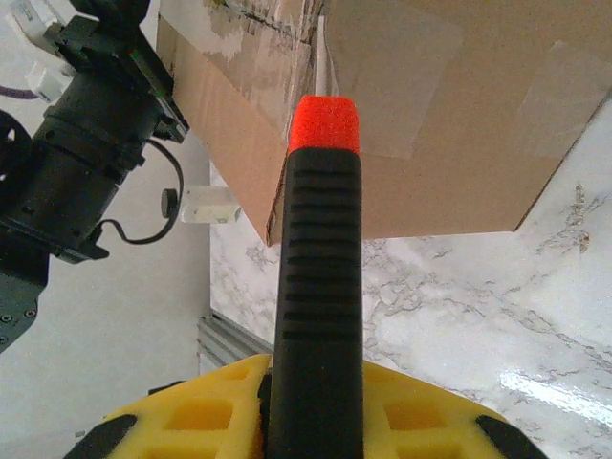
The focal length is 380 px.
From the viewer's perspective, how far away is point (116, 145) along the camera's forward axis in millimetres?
234

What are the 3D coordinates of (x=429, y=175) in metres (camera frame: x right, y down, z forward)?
(0.054, -0.025, 0.165)

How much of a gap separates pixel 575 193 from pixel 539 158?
0.029 meters

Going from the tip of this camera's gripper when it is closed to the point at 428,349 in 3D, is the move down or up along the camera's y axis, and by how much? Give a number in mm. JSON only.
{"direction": "down", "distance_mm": 50}

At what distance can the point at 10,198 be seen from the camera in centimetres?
21.2

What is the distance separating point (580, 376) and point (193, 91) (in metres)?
0.255

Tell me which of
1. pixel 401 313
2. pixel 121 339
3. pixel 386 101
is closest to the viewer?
pixel 386 101

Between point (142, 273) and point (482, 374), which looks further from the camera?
point (142, 273)

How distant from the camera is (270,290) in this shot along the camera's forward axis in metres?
0.486

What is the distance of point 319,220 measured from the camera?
7.2 centimetres

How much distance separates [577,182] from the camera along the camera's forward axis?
0.193 meters

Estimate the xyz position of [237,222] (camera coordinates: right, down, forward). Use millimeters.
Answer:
(-103, -16, 571)

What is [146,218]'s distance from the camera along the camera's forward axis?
2.247 feet

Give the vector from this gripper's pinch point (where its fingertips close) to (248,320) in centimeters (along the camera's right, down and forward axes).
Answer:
(-8.4, 9.2, 45.5)

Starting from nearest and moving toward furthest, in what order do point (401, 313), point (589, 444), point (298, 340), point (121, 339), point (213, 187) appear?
point (298, 340) → point (589, 444) → point (401, 313) → point (213, 187) → point (121, 339)

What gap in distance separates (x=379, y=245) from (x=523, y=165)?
0.146 metres

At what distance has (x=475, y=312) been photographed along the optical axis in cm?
24.3

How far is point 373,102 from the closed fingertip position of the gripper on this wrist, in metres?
0.094

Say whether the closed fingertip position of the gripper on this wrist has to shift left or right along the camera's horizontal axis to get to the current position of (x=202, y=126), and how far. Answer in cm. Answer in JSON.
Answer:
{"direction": "left", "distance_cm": 5.5}

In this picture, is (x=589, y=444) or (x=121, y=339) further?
(x=121, y=339)

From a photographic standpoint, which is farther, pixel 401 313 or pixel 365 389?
pixel 401 313

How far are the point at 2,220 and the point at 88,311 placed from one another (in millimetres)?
492

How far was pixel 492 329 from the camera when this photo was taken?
233mm

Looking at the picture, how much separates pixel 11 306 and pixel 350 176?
0.242 metres

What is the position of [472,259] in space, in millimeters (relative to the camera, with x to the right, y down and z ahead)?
(108, 18, 243)

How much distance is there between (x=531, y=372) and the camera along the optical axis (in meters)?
0.214

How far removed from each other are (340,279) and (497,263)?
19.6 cm
